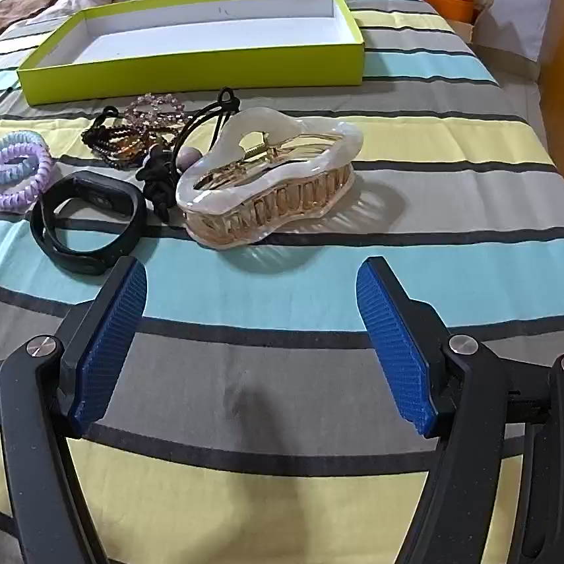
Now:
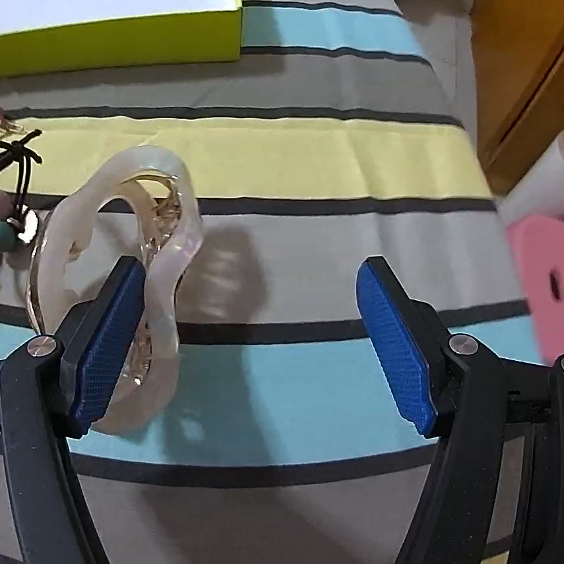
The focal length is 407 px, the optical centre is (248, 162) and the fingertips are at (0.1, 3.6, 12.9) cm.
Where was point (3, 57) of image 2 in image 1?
[178, 74]
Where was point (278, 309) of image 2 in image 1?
[410, 224]
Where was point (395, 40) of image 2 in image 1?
[472, 71]
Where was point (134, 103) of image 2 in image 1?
[290, 107]
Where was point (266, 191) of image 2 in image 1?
[394, 157]
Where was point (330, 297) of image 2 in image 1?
[448, 218]
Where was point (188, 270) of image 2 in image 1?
[344, 202]
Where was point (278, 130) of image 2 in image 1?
[397, 124]
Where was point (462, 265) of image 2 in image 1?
[538, 202]
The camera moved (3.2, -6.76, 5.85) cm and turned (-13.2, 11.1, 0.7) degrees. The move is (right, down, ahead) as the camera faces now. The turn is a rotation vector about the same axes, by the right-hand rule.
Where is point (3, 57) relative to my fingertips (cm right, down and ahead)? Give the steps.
Same point in image 1: (178, 74)
Lens distortion: too large to triangulate
Depth by eye: about 19.1 cm
Right of the camera: about -13.6 cm
Down from the camera: about -5.8 cm
Offset = (right, down, depth) - fingertips = (-13.6, -5.8, 19.1) - (0.1, 3.6, 12.9) = (-13.7, -9.4, 6.2) cm
Would closing now pinch that exact spot? no
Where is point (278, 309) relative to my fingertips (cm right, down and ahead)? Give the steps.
Same point in image 1: (410, 224)
Lens distortion: large, but it has little effect on this depth
Corrected for the turn = (410, 224) rotated by (13.2, -11.1, -0.7) degrees = (323, 127)
Disparity in y = 127 - 309 = -182 px
Pixels from centre = 127 - 162 = -35 px
Depth = (focal length * move down - pixels from centre * move ahead) / disparity = (407 * (-6.76) - (-35) * 5.85) / (-182) = (-2751.32 - (-204.75)) / (-182) = -2546.57 / (-182) = 14.0 cm
Right of the camera: about 1.1 cm
Down from the camera: about 5.3 cm
Offset = (right, down, depth) - fingertips = (1.1, 5.3, 14.0) - (0.1, 3.6, 12.9) = (1.0, 1.7, 1.1) cm
Would closing now pinch that exact spot? no
